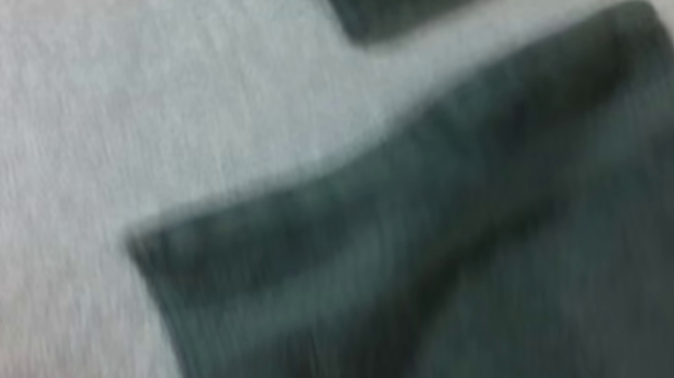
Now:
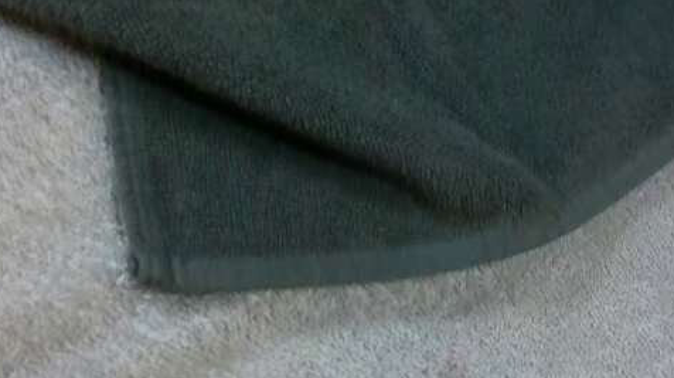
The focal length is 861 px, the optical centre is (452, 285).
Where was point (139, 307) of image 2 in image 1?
out of view
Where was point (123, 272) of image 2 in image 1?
out of view
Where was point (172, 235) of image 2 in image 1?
out of view
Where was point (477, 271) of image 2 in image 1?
out of view
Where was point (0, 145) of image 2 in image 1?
out of view
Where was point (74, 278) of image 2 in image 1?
out of view
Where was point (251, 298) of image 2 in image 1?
out of view
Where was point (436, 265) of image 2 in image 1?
out of view
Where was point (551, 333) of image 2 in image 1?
out of view
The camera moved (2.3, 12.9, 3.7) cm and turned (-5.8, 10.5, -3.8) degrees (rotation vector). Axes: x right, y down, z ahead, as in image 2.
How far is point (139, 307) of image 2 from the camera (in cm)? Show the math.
In image 1: out of view, so can't triangulate
Depth: about 26.3 cm
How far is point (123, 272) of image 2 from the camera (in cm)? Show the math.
In image 1: out of view, so can't triangulate
Depth: about 26.3 cm
